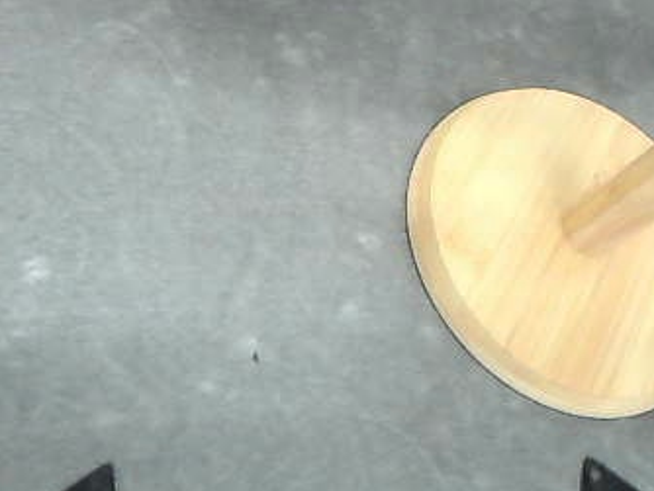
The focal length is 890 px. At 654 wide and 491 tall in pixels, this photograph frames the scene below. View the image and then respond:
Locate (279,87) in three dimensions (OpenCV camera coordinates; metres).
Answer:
(-0.020, -0.067, 0.377)

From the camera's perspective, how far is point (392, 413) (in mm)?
328

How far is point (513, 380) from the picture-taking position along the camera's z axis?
0.347 meters

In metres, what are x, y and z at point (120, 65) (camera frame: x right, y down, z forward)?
(-0.081, -0.070, 0.354)

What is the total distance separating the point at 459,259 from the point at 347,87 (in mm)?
93

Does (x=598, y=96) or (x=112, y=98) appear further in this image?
(x=598, y=96)

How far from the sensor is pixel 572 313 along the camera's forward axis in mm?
361

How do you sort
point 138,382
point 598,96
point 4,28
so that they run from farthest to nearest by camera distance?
point 598,96, point 4,28, point 138,382

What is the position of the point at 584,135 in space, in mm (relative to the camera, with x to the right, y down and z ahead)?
(119, -51, 409)

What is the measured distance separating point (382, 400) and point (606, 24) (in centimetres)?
25.6

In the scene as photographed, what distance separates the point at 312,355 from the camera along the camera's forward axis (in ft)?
1.074

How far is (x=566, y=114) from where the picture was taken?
1.352 feet

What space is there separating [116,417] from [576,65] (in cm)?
28.8

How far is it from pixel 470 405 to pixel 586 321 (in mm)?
63

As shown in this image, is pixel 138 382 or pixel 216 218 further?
pixel 216 218

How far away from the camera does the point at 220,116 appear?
0.360 m

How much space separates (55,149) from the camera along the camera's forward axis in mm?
329

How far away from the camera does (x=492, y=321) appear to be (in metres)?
0.346

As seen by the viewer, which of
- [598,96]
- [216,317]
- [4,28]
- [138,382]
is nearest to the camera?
[138,382]

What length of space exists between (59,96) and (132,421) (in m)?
0.128

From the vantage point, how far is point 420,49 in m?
0.415

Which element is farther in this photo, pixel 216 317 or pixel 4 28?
pixel 4 28

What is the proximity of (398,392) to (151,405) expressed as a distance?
0.092 metres
